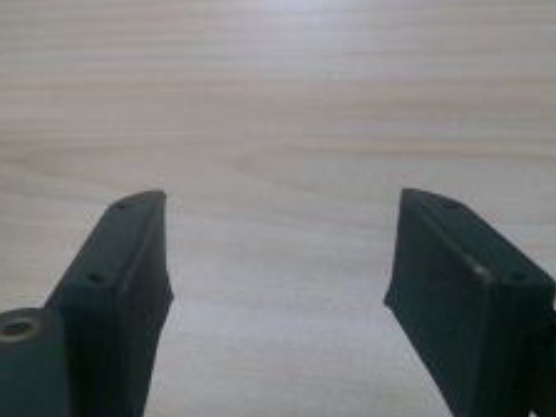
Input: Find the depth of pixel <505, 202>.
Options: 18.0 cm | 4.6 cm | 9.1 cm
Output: 18.0 cm
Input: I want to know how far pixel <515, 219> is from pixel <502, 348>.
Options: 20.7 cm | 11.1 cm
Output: 11.1 cm
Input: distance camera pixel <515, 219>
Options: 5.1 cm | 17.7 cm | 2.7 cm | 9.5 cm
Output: 17.7 cm
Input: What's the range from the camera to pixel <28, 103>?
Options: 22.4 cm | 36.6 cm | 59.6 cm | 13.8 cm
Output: 22.4 cm
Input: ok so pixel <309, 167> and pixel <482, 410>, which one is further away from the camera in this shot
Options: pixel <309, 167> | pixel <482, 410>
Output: pixel <309, 167>
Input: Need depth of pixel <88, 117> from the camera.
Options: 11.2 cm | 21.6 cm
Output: 21.6 cm
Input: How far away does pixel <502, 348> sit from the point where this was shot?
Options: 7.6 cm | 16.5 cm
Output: 7.6 cm
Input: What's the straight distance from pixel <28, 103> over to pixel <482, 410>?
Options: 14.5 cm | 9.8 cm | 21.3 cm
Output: 21.3 cm
